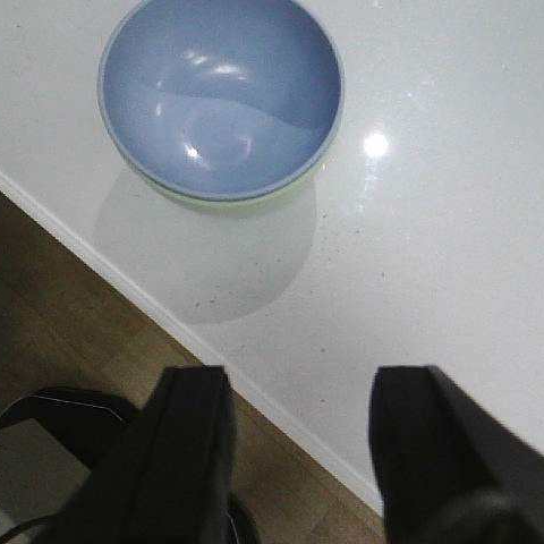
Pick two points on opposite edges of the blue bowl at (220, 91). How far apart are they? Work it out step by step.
Physical span ≈ 13.4 cm
Edges: (99, 100), (341, 100)
Span in the image = 341 - 99 = 242 px
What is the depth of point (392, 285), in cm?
35.0
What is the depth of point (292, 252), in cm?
35.7
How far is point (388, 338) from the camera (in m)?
0.34
